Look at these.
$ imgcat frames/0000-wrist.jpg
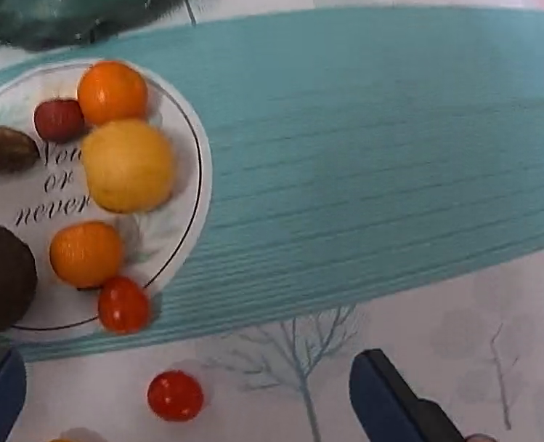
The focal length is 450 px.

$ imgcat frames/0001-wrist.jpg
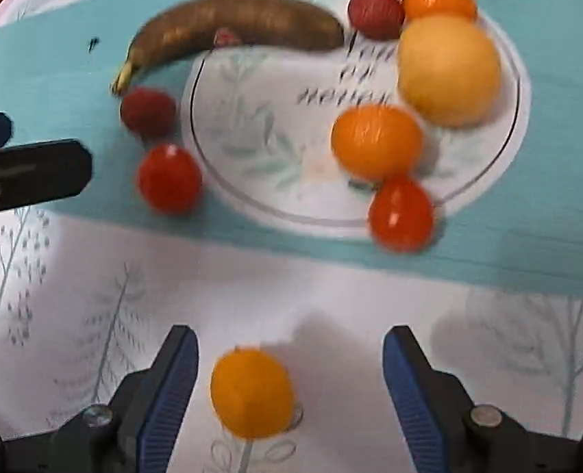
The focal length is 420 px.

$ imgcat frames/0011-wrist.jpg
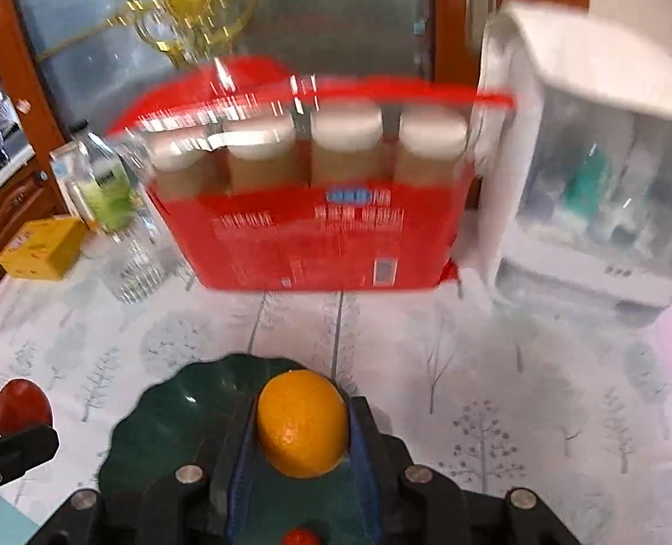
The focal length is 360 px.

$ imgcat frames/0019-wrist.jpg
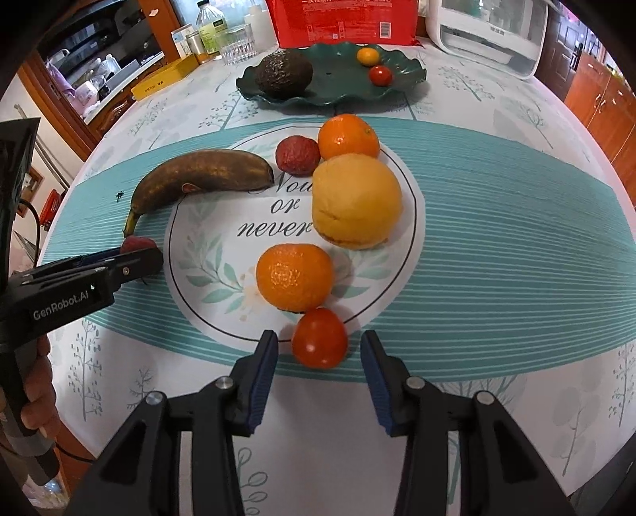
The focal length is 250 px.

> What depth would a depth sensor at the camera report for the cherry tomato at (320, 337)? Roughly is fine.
11 centimeters
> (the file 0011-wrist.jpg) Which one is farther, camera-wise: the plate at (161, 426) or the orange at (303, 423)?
the plate
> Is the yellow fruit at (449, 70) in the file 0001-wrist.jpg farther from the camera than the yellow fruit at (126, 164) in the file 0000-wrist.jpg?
no
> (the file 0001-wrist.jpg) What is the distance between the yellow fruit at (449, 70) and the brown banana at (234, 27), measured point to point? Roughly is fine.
14 centimeters
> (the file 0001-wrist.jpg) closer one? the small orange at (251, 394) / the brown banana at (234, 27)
the small orange
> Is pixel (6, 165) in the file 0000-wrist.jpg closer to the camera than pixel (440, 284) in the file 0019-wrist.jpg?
no
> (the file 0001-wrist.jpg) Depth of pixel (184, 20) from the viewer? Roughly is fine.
23 centimeters
